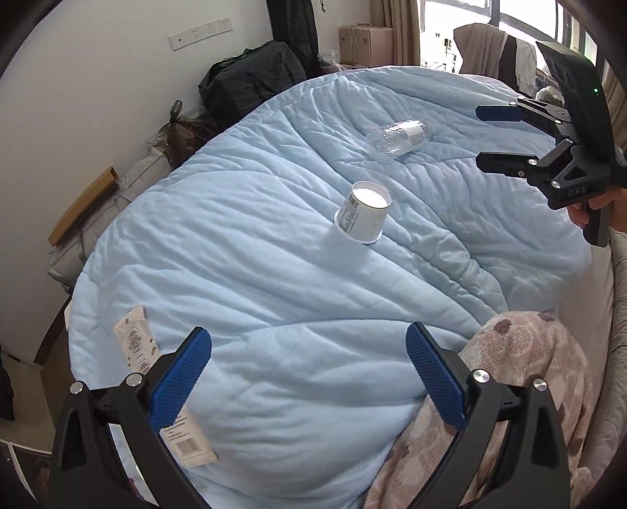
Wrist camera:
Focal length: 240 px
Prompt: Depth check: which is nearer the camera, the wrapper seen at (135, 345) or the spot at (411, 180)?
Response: The wrapper seen at (135, 345)

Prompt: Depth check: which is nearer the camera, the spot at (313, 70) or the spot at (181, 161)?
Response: The spot at (181, 161)

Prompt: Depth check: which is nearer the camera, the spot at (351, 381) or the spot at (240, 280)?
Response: The spot at (351, 381)

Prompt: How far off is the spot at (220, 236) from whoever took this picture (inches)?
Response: 10.5 inches

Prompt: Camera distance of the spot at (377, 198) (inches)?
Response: 11.0 inches

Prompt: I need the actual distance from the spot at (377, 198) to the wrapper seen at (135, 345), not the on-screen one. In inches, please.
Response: 13.4 inches

